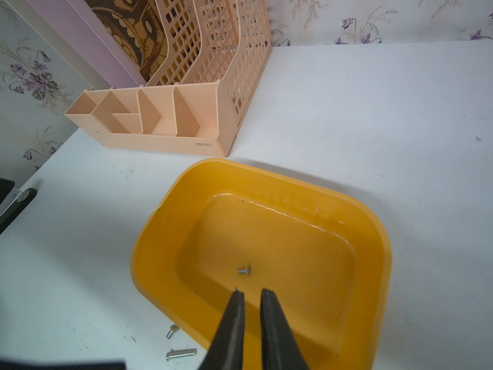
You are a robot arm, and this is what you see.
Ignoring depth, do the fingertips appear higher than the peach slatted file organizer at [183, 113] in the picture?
no
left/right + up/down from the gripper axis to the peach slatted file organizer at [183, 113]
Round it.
0.11 m left / 0.03 m up
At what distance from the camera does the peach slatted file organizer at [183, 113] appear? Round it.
about 0.36 m
